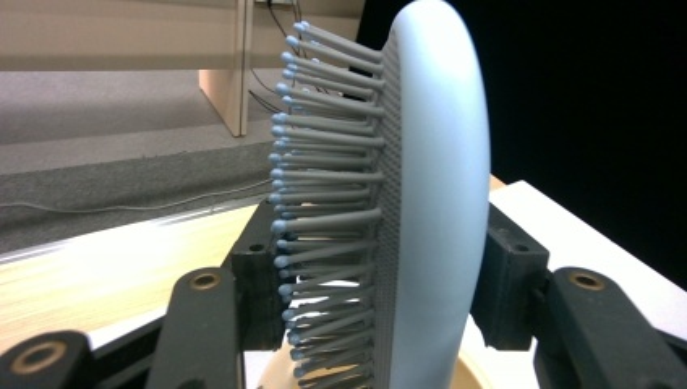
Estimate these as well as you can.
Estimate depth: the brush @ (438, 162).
2.5 in
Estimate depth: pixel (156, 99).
70.5 in
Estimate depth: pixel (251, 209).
14.6 in
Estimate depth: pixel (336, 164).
3.3 in
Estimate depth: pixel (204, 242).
12.7 in
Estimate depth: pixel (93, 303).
10.1 in
